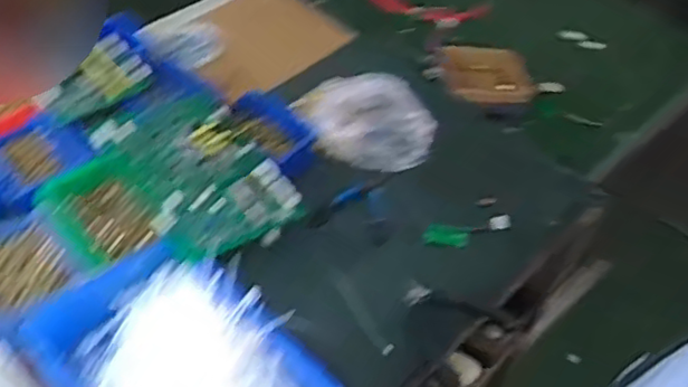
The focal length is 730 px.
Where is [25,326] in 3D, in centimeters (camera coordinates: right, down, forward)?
(-36.5, 15.1, 83.8)

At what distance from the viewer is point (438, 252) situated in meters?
1.01

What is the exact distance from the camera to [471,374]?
1.26m

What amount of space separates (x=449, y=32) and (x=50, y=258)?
0.82m

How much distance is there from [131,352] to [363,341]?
1.026 feet

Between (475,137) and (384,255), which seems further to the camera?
(475,137)

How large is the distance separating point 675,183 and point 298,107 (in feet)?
3.62

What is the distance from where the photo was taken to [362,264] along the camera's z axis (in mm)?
975

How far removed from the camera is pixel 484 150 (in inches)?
43.31

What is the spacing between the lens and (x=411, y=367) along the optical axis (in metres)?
0.92

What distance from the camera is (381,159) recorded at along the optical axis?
99.8 cm

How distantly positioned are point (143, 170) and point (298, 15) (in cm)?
48.6

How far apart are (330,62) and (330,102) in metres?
0.28

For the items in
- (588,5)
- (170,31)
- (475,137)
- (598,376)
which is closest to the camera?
(475,137)

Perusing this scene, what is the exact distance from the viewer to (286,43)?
1333 millimetres

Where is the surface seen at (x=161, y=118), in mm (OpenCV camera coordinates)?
(-259, -107, 1036)

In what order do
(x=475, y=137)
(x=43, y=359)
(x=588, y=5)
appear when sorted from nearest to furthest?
(x=43, y=359) → (x=475, y=137) → (x=588, y=5)

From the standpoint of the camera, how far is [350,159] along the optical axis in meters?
1.02

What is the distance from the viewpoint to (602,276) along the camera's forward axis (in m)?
1.87

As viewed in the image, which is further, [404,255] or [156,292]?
[404,255]

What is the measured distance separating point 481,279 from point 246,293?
1.153 feet

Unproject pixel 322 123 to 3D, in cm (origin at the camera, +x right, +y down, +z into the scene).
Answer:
(-3.3, -10.5, 109.8)
